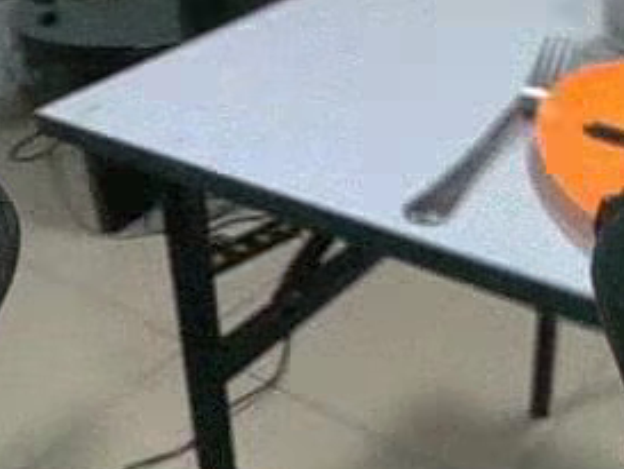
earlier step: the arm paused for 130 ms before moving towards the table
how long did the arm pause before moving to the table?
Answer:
130 ms
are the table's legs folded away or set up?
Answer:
the legs are set up, holding the table off the floor.
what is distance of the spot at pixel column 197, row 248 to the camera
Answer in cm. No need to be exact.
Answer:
63 cm.
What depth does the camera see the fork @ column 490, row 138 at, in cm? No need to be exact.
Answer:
48 cm from the camera.
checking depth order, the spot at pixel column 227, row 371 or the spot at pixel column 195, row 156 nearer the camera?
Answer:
It's the spot at pixel column 195, row 156.
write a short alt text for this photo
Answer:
a fork lies next to an orange object on a white table with dark legs, above a tiled floor.
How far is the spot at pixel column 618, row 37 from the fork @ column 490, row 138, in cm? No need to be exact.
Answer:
Just about 13 cm.
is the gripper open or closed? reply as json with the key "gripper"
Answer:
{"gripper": "open"}
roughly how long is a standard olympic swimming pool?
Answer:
50 metres
